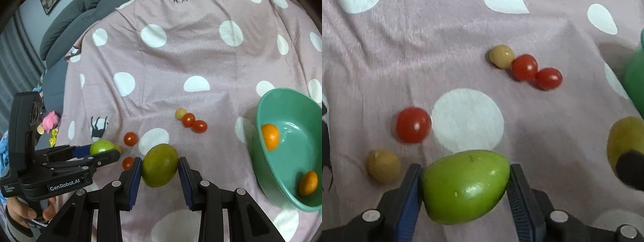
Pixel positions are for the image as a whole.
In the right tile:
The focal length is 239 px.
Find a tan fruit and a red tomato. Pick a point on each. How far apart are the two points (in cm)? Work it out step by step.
Tan fruit: at (383, 164), depth: about 17.1 cm
Red tomato: at (413, 125), depth: about 19.0 cm
Gap across the image: about 3.5 cm
Depth gap = 19.0 - 17.1 = 1.9 cm
Total distance = sqrt(gap across the image^2 + depth gap^2) = sqrt(3.5^2 + 1.9^2) = 4.0 cm
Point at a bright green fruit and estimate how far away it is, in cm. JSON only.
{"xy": [466, 191], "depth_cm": 9.3}
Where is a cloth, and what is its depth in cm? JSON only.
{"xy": [427, 11], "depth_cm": 24.2}
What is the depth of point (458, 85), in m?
0.24
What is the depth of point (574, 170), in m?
0.21
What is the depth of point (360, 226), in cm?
7.0
